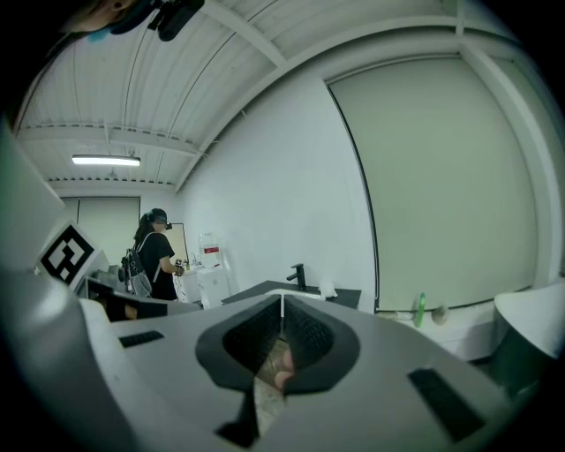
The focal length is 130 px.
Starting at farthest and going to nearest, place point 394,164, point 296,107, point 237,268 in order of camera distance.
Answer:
point 237,268
point 296,107
point 394,164

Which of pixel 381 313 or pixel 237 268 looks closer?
pixel 381 313

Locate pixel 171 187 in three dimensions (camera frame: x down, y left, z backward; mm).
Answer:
(-1019, 2926, -2808)

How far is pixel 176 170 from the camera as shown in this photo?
233.9 cm

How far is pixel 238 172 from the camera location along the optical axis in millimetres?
1374

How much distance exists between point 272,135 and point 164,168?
103.63 inches

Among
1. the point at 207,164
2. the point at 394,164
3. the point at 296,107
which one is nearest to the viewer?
the point at 394,164

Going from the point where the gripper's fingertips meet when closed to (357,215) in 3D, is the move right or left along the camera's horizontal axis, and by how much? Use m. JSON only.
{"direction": "right", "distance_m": 0.433}

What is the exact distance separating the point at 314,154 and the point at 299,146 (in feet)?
0.512

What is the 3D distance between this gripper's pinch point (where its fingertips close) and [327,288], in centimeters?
73.8

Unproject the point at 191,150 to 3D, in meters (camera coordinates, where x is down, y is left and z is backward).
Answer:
(-1.232, 1.499, -1.731)

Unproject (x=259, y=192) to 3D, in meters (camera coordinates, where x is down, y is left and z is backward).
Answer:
(-0.316, 0.226, -1.183)

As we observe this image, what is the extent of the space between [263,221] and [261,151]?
0.667m

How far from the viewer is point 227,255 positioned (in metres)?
1.549

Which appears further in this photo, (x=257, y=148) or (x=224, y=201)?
(x=224, y=201)

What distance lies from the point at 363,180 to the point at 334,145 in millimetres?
302

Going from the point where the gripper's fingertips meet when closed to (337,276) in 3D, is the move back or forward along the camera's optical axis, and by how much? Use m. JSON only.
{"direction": "forward", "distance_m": 0.682}

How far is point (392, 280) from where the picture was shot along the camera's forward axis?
72.0 centimetres

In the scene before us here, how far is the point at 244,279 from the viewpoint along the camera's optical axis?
136.5 cm

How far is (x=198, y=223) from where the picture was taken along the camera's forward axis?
83.95 inches

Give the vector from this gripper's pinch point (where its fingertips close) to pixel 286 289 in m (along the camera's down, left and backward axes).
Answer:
(0.404, -0.026, -0.816)

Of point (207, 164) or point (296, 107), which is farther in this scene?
point (207, 164)

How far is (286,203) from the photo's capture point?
3.316 feet

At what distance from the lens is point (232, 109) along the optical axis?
120.0cm

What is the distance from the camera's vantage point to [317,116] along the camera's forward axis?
2.699ft

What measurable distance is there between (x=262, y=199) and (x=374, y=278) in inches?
40.37

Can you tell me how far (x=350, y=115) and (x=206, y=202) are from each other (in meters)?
2.123
